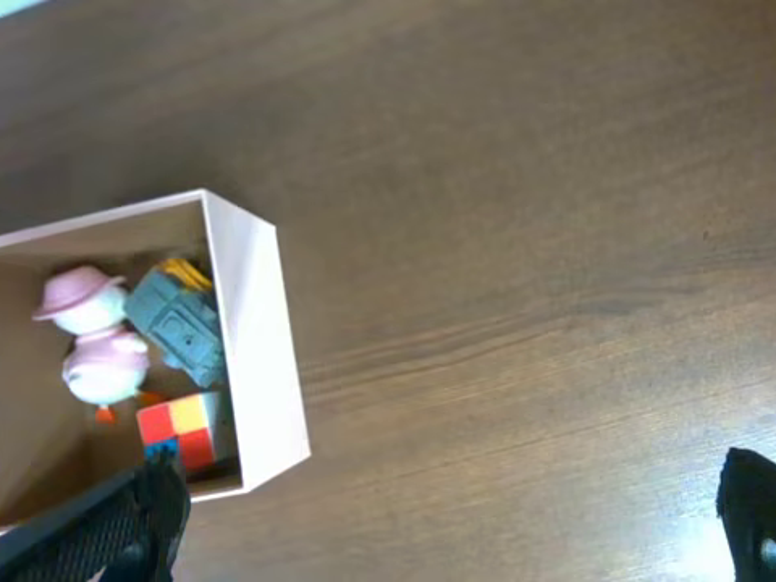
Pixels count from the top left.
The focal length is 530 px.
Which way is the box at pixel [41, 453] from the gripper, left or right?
Left
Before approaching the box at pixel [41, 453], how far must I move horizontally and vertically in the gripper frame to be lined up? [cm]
Left: 29.3 cm, then down: 19.6 cm
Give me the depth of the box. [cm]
38.0 cm
